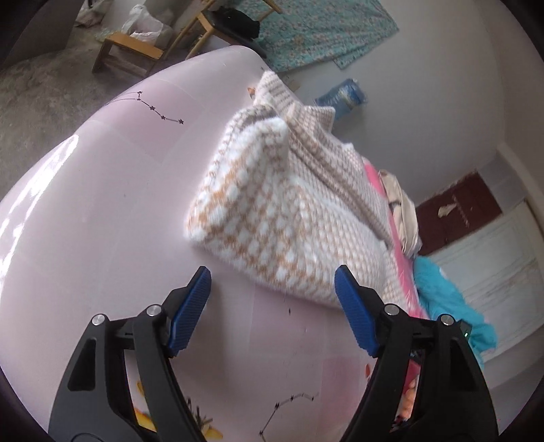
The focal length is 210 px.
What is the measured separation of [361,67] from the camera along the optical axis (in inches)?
52.71

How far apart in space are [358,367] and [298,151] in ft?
1.017

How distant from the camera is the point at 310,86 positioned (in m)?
1.546

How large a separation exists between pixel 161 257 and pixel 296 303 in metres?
0.121

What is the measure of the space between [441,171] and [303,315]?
3.055 m

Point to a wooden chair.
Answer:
[208, 22]

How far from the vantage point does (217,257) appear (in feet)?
0.438

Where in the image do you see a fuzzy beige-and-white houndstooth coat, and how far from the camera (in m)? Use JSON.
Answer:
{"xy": [292, 217], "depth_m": 0.193}

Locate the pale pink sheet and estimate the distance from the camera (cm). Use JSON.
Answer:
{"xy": [101, 211], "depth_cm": 8.7}

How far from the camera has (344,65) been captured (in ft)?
4.425

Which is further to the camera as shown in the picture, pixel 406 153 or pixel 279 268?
pixel 406 153

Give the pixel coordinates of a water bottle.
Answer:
(343,95)

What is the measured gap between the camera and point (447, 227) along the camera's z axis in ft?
6.991

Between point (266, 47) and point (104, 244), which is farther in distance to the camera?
point (266, 47)

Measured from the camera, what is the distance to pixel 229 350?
0.109m

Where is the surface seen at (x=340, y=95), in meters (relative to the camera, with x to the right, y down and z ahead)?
(0.546, -0.983, 1.423)

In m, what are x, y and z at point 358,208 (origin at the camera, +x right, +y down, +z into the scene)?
(0.159, -0.015, 0.365)

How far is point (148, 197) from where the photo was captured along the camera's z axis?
4.44 inches

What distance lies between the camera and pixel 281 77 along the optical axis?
1491 mm

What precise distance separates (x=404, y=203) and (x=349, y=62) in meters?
1.402

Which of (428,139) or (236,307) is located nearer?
(236,307)
